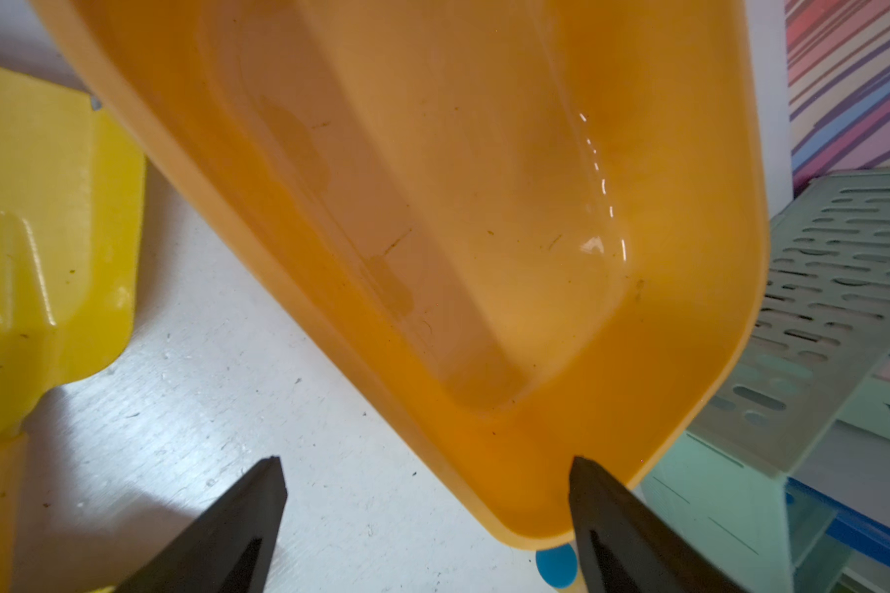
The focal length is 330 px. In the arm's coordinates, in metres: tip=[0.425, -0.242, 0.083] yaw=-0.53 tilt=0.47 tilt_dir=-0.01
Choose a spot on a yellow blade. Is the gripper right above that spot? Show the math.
Yellow blade: at (44, 161)
Where the gripper would land: (365, 373)
Error right in the picture: about -0.089 m
Error up in the picture: about 0.083 m
Picture right, in the arm's axes = (cos(yaw), sin(yaw)) = (cos(-0.53), sin(-0.53)) = (0.863, -0.506)
Picture up, in the arm's axes = (-sin(yaw), cos(yaw)) = (0.506, 0.863)
Move = error right * picture right + error up * picture up = -0.089 * (0.863, -0.506) + 0.083 * (0.506, 0.863) = (-0.035, 0.117) m
Target = tip + move = (0.425, -0.242) + (-0.035, 0.117) = (0.390, -0.125) m
Distance to move = sqrt((-0.035)^2 + 0.117^2) = 0.122 m
Lined up (within 0.02 m)? 0.122 >= 0.02, so no
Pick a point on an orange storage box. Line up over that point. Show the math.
Orange storage box: at (476, 178)
Where the gripper would land: (365, 373)
Error right in the picture: about 0.055 m
Error up in the picture: about 0.082 m
Picture right, in the arm's axes = (cos(yaw), sin(yaw)) = (cos(-0.53), sin(-0.53)) = (0.863, -0.506)
Picture up, in the arm's axes = (-sin(yaw), cos(yaw)) = (0.506, 0.863)
Move = error right * picture right + error up * picture up = 0.055 * (0.863, -0.506) + 0.082 * (0.506, 0.863) = (0.089, 0.043) m
Target = tip + move = (0.425, -0.242) + (0.089, 0.043) = (0.514, -0.199) m
Distance to move = sqrt(0.089^2 + 0.043^2) = 0.099 m
Lined up already (within 0.02 m)? 0.099 >= 0.02, so no
